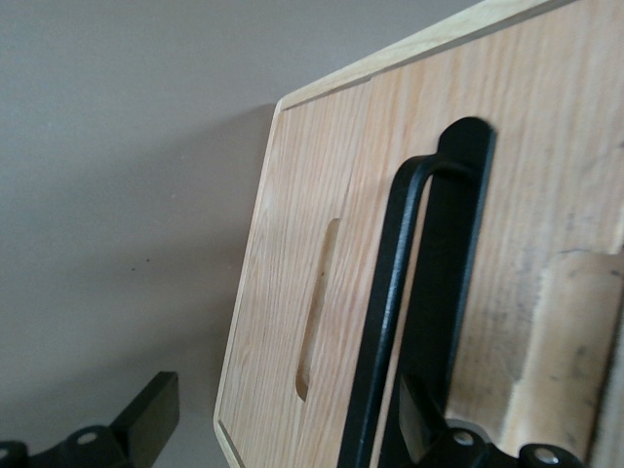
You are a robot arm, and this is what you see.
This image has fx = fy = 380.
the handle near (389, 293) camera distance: 15.0 centimeters
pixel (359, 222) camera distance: 22.1 centimeters
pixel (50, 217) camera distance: 29.5 centimeters
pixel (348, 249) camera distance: 22.7 centimeters
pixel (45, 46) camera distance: 28.0 centimeters
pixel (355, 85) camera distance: 24.9 centimeters
